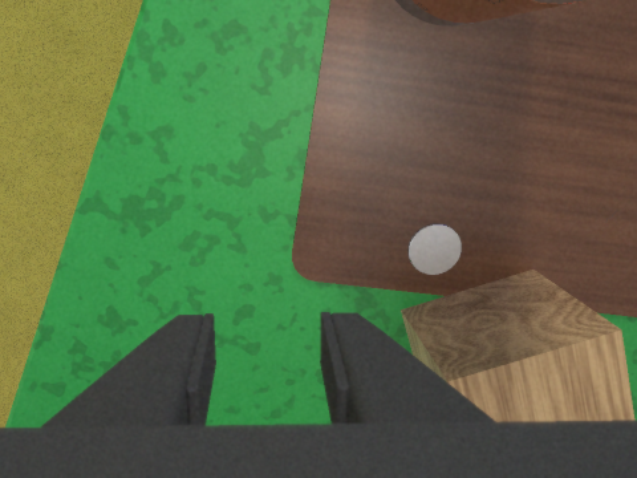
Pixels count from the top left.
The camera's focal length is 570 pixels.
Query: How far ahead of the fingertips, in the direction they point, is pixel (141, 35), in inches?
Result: 3.9 inches.
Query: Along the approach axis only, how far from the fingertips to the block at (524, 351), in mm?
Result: 51 millimetres.
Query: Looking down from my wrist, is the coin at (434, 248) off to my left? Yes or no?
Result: No.
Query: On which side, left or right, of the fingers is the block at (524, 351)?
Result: Right.
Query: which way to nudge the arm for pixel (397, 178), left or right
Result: Right.
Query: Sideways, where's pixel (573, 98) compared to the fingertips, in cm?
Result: 11.0 centimetres to the right.
